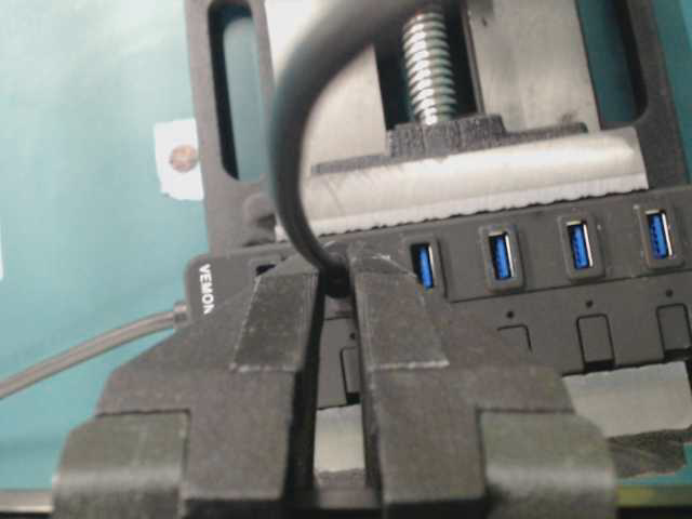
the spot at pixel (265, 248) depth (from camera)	19.0 cm.
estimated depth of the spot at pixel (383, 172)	19.2 cm.
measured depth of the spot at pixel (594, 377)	18.0 cm.
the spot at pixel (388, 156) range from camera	19.8 cm.
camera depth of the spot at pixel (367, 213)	19.1 cm.
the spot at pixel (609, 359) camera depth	18.1 cm.
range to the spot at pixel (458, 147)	19.7 cm.
